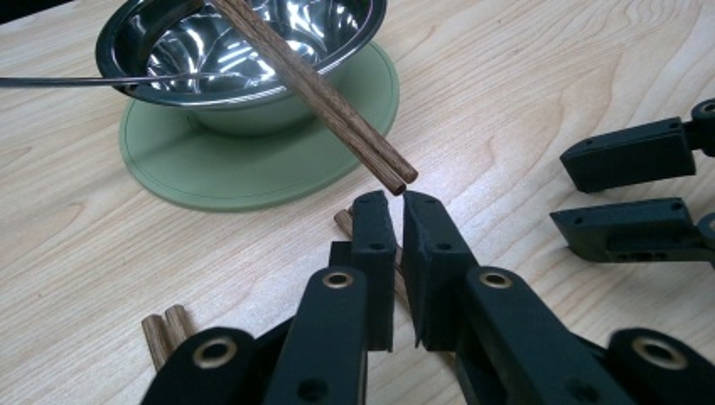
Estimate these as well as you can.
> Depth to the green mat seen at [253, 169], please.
About 18.1 cm
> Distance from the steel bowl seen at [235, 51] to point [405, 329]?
About 18.1 cm
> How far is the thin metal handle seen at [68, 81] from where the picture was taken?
About 12.8 cm
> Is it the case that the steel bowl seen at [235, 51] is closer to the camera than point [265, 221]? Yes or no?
No
